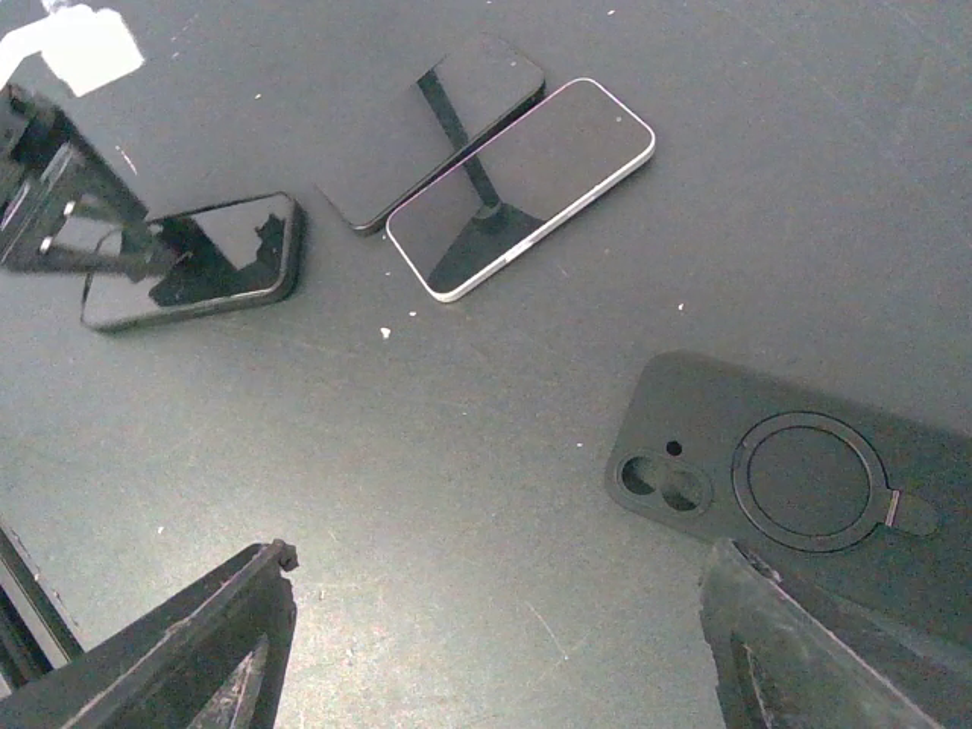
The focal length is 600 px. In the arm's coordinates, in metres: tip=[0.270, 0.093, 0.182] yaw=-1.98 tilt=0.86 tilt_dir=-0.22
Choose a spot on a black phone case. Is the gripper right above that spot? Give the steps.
Black phone case: pixel (848, 492)
Going straight down, the gripper lands at: (584, 595)
Gap right in the image ≈ 0.107 m
Gap up in the image ≈ 0.038 m
Image right, in the arm's axes = (cos(yaw), sin(yaw)) = (cos(-1.98), sin(-1.98)) = (-0.398, -0.917)
Image up, in the arm's axes = (-sin(yaw), cos(yaw)) = (0.917, -0.398)
Move = gap right * image right + gap up * image up = 0.107 * (-0.398, -0.917) + 0.038 * (0.917, -0.398) = (-0.008, -0.113) m
New position = tip + move = (0.270, 0.093) + (-0.008, -0.113) = (0.262, -0.020) m
Length of the move = sqrt((-0.008)^2 + (-0.113)^2) = 0.113 m
Lined up (within 0.02 m)? 0.113 >= 0.02, so no
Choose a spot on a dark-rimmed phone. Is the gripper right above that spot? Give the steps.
Dark-rimmed phone: pixel (237, 249)
Going straight down, the gripper lands at: (584, 595)
Gap right in the image ≈ -0.197 m
Gap up in the image ≈ 0.198 m
Image right, in the arm's axes = (cos(yaw), sin(yaw)) = (cos(-1.98), sin(-1.98)) = (-0.398, -0.917)
Image up, in the arm's axes = (-sin(yaw), cos(yaw)) = (0.917, -0.398)
Move = gap right * image right + gap up * image up = -0.197 * (-0.398, -0.917) + 0.198 * (0.917, -0.398) = (0.260, 0.102) m
New position = tip + move = (0.270, 0.093) + (0.260, 0.102) = (0.530, 0.195) m
Length of the move = sqrt(0.260^2 + 0.102^2) = 0.279 m
Lined up (within 0.02 m)? 0.279 >= 0.02, so no
